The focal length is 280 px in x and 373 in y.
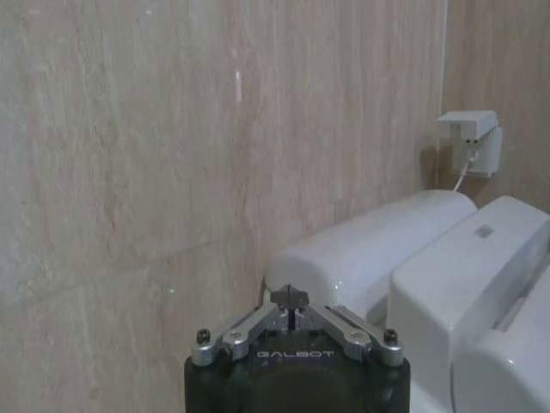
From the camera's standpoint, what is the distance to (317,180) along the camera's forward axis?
0.52m

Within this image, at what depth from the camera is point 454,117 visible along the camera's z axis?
67.3 centimetres

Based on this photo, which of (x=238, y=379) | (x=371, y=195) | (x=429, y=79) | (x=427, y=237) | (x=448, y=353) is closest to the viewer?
(x=238, y=379)

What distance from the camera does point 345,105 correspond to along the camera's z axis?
0.55 m

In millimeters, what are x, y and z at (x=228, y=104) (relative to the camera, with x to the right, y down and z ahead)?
(-71, -114, 391)

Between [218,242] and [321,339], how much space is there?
0.935 feet

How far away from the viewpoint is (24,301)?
0.27 meters

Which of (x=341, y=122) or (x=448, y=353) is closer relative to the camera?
(x=448, y=353)

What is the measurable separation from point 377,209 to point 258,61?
309 millimetres

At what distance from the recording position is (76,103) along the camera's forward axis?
0.949 feet

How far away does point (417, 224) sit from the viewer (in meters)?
0.42

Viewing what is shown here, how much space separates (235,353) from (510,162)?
86.3 centimetres

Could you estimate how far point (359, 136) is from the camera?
0.58m

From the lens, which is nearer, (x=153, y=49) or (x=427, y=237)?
(x=153, y=49)

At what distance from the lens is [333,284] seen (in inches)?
12.75

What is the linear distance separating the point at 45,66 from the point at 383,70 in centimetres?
59.1

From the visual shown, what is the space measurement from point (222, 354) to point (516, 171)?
86.7 cm

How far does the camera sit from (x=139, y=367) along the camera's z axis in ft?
1.12

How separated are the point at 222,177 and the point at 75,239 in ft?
0.59

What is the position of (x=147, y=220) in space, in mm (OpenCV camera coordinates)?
(-160, 8, 338)

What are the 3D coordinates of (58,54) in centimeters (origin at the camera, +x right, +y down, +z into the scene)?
(-22.3, -12.0, 27.9)

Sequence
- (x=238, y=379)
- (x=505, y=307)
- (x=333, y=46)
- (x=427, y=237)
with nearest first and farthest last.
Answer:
(x=238, y=379) < (x=505, y=307) < (x=427, y=237) < (x=333, y=46)
